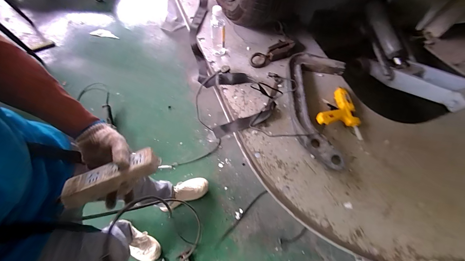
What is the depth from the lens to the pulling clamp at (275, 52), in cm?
99.1
